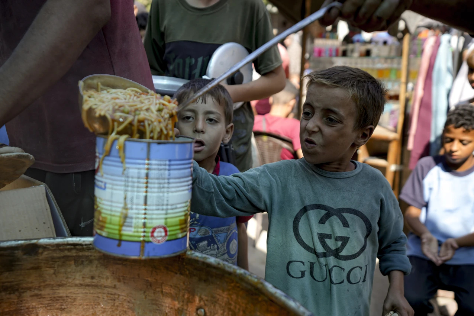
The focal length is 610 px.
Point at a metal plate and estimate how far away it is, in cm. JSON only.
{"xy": [228, 61], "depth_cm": 164.3}
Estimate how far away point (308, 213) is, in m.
1.262
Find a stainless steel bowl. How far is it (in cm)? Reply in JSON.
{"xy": [167, 84], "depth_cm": 159.1}
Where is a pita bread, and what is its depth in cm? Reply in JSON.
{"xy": [8, 165], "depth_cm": 113.7}
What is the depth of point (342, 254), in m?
1.247
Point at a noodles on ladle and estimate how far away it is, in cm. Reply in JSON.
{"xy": [129, 113], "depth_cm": 96.2}
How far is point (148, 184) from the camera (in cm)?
92.7
